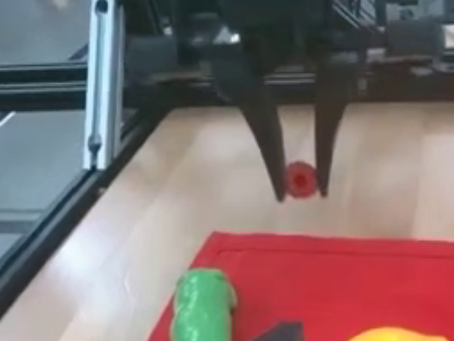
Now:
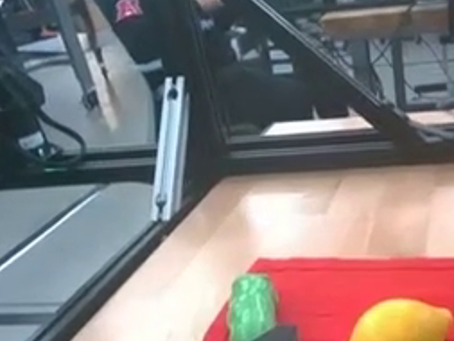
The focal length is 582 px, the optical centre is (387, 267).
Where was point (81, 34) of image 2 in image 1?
out of view
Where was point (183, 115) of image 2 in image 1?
[117, 32]
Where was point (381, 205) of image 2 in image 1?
[360, 158]
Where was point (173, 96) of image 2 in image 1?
[102, 7]
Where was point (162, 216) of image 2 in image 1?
[97, 163]
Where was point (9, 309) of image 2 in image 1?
out of view
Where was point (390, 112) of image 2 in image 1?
[373, 35]
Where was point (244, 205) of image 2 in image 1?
[198, 149]
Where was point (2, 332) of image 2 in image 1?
out of view
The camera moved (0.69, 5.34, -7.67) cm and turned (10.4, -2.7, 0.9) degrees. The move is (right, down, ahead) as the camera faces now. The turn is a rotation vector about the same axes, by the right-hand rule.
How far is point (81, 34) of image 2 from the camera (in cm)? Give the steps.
Match in image 1: out of view, so can't triangulate
Estimated depth ≈ 402.9 cm
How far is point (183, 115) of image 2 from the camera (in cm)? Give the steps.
Match in image 1: (117, 32)
Lens distortion: small
With the camera's turn undone = (117, 32) rotated by (-10.4, 2.7, -0.9) degrees = (160, 155)
Shift in y = 155 − 115 = 40 px
Pixels from centre = 155 − 267 = -112 px
Depth = (focal length × move down − pixels from centre × move ahead) / shift = (582 × 5.34 − (-112) × (-7.67)) / 40 = (3107.88 − 859.04) / 40 = 2248.84 / 40 = 56.2 cm
